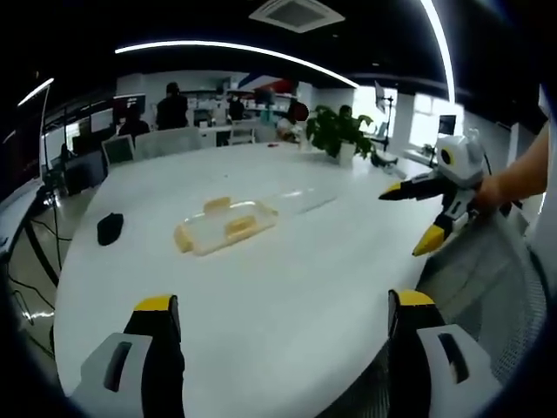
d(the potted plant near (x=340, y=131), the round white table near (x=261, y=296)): 77.1 cm.
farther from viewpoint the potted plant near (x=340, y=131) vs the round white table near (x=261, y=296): The potted plant.
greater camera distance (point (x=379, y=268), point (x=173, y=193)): Point (x=173, y=193).
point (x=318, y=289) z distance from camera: 22.7 cm.
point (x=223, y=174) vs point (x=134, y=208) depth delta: 23.9 cm.
